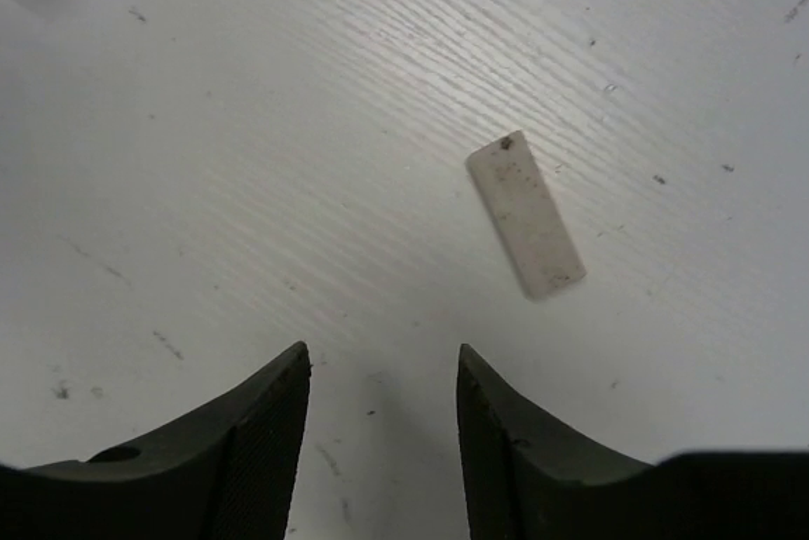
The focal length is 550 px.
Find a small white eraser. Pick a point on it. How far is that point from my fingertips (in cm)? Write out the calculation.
Where the fingertips would meet: at (380, 357), depth ≈ 14.9 cm
Small white eraser: at (505, 171), depth ≈ 18.3 cm
Ahead = object depth - fingertip depth = 18.3 - 14.9 = 3.4 cm
Right of the fingertips ≈ 4.0 cm
Down from the fingertips ≈ -5.8 cm
Total distance = √(ahead² + right² + down²) = √(3.4² + 4.0² + (-5.8)²) = 7.8 cm
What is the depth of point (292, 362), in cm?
13.3
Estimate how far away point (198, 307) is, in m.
0.218
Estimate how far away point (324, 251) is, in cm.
20.7
